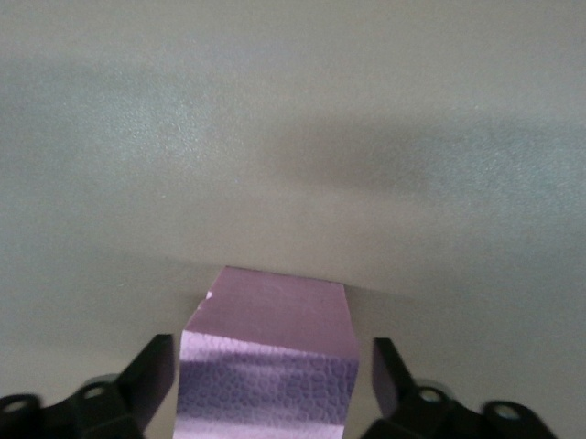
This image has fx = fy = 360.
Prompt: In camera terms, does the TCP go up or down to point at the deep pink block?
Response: Up.

